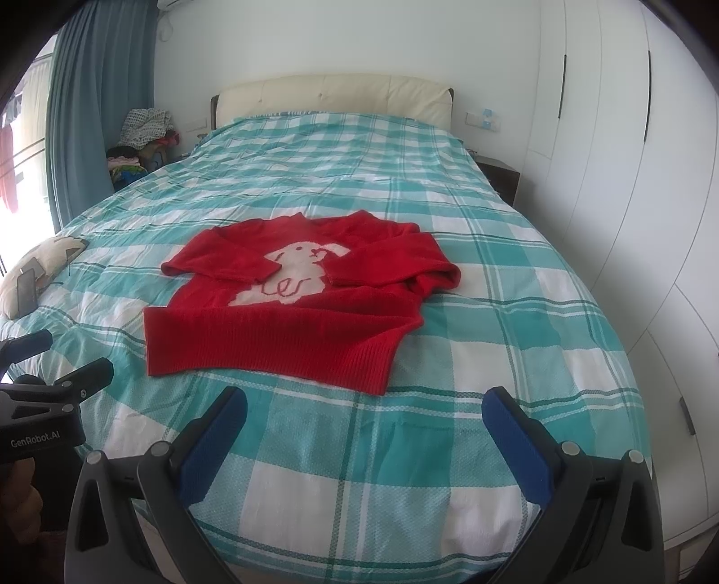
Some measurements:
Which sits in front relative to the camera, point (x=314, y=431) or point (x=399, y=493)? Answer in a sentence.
Pretty sure it's point (x=399, y=493).
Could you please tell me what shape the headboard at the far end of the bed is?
The headboard is a wide, low, roughly rectangular panel with rounded top corners.
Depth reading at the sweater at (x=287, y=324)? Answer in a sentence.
The depth is 28.7 cm.
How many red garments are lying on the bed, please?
Just one.
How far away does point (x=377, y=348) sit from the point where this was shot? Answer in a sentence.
The depth is 26.8 cm.
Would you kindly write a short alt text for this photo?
A red sweater with a white animal design lies on a bed with a teal and white checked cover, in front of a gripper's open jaws.
